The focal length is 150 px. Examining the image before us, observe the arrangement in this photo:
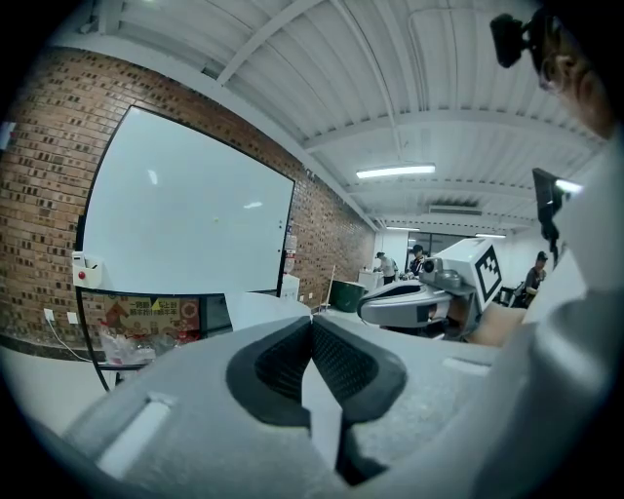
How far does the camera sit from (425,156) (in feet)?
5.964

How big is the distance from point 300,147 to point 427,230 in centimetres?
534.6

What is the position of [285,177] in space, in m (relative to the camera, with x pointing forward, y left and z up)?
(1.051, 0.210, 0.538)

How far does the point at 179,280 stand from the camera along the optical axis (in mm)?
579

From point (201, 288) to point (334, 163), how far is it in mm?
2910

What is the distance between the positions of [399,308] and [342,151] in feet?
9.024

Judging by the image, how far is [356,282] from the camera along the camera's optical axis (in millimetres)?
4643

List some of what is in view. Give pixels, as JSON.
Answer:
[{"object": "sheet", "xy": [261, 311]}]

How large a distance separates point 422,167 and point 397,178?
1276mm

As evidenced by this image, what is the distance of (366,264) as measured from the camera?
5372mm

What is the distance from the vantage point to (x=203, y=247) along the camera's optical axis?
0.667 meters

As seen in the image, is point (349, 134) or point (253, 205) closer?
point (253, 205)

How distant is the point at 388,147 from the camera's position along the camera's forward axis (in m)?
1.897

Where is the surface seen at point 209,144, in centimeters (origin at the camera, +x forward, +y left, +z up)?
(60.4, 56.4, 56.5)

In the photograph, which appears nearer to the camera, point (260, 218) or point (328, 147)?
point (260, 218)

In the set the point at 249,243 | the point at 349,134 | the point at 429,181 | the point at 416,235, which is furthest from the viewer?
the point at 416,235

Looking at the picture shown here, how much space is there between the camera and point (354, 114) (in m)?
1.440

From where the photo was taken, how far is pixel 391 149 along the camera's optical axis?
6.287 feet
